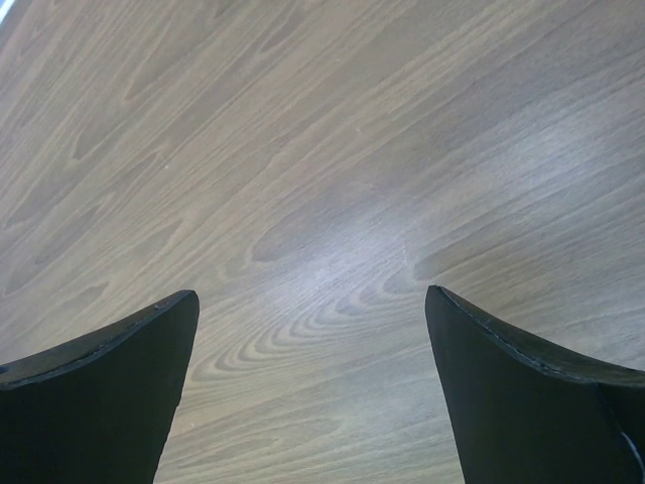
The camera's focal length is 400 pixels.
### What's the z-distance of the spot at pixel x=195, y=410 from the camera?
roughly 37.0 cm

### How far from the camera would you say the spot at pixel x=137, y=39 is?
roughly 38.5 cm

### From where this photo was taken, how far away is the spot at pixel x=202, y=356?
roughly 36.1 cm

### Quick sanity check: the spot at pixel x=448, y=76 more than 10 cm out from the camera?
yes

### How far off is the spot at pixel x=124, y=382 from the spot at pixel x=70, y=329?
roughly 45.6 cm

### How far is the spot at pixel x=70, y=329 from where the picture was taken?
roughly 46.8 cm

